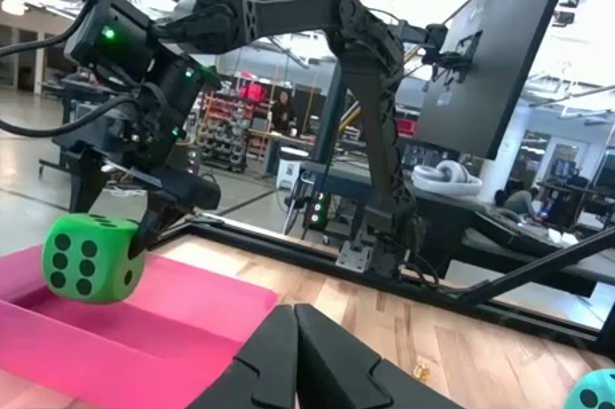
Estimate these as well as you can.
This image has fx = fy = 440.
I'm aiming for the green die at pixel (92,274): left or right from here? left
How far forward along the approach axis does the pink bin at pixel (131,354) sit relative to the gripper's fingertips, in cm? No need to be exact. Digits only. 18
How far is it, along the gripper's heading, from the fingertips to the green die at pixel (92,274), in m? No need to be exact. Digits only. 0.28
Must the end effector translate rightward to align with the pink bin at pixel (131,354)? no
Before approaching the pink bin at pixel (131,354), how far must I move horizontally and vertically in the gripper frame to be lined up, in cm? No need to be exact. 10 to the left, 13 down
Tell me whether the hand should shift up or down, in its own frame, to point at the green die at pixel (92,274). down
